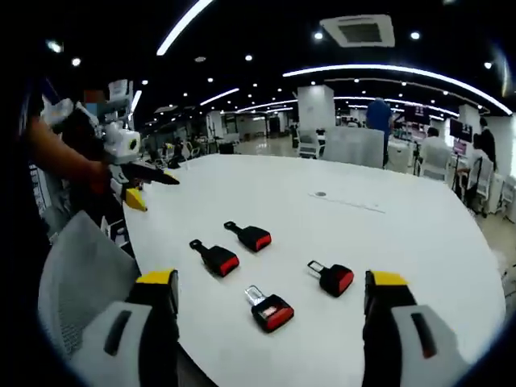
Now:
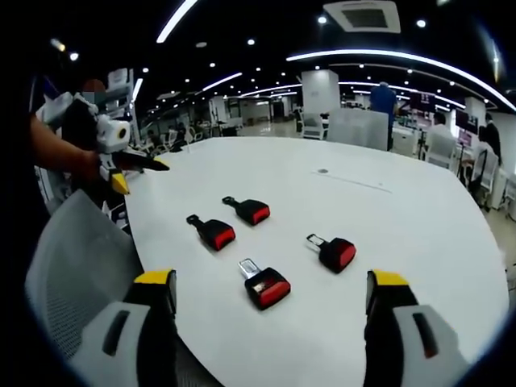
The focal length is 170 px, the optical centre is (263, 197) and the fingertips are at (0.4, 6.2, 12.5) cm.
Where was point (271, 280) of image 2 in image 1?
[276, 307]
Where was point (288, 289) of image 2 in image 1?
[291, 313]
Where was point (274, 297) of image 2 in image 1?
[279, 321]
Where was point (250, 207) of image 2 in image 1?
[252, 234]
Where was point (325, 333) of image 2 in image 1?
[327, 352]
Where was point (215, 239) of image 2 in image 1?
[220, 266]
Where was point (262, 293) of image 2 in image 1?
[268, 318]
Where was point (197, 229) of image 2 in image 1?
[201, 255]
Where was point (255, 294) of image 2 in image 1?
[262, 319]
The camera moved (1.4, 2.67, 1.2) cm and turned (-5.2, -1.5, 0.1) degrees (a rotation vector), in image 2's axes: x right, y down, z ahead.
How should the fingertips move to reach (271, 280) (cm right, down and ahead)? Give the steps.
In image 1: (276, 307)
Lens distortion: too large to triangulate
Estimated depth ~ 20.0 cm
Right of the camera ~ 1.0 cm
Down from the camera ~ 10.6 cm
From the fingertips = (right, down, depth) - fingertips = (1.0, 10.6, 20.0) - (0.4, 6.2, 12.5) = (0.6, 4.4, 7.5) cm
Between the fingers? no
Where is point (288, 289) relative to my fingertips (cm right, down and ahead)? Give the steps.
In image 1: (291, 313)
Lens distortion: too large to triangulate
Estimated depth ~ 19.9 cm
Right of the camera ~ 3.2 cm
Down from the camera ~ 11.9 cm
From the fingertips = (right, down, depth) - fingertips = (3.2, 11.9, 19.9) - (0.4, 6.2, 12.5) = (2.8, 5.7, 7.4) cm
Between the fingers? no
